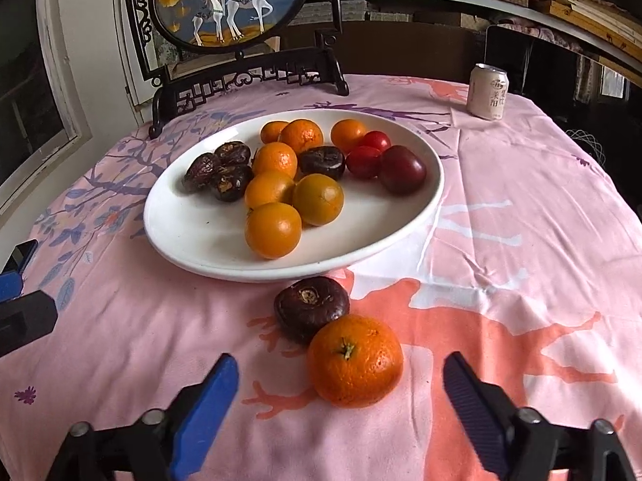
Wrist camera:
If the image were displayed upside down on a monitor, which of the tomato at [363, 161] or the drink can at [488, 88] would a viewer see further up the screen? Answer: the tomato
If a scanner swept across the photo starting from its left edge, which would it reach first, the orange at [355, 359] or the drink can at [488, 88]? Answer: the orange
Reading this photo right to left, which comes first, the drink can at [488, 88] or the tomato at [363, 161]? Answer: the drink can
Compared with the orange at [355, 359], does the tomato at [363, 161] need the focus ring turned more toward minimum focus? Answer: no
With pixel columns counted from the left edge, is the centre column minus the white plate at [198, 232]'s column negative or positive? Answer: positive
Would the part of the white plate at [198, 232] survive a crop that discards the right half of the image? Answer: yes
